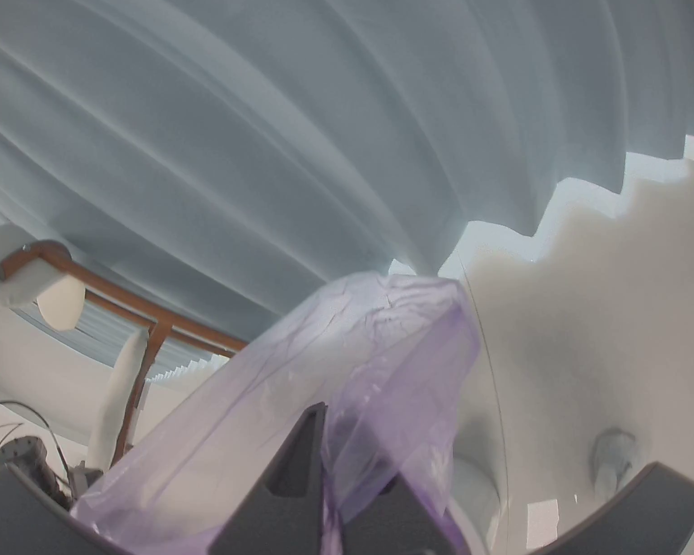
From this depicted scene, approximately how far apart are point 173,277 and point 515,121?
0.742 metres

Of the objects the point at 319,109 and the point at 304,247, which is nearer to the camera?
the point at 319,109

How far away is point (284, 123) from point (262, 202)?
12.0 cm

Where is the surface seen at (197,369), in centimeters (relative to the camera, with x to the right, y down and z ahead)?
(-81.3, 50.1, 106.7)

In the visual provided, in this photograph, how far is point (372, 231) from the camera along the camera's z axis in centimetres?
46.8

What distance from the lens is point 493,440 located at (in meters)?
0.277

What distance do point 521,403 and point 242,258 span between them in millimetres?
580

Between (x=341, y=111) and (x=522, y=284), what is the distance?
1.310 ft

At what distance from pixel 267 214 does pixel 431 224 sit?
275mm

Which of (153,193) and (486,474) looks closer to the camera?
(486,474)

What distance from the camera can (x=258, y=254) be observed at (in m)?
0.494

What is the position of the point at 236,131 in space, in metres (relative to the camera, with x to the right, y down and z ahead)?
(-0.154, -0.210, 0.279)

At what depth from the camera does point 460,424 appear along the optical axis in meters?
0.323

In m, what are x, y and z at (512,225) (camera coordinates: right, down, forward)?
(0.331, -0.104, 0.407)

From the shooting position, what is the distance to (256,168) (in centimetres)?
31.4

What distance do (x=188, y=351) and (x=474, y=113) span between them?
1.339 metres

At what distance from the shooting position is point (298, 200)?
14.34 inches

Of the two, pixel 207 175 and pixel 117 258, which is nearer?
pixel 207 175

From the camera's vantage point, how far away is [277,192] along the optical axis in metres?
0.342

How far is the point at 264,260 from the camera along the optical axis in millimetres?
507

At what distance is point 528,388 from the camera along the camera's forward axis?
0.924 feet
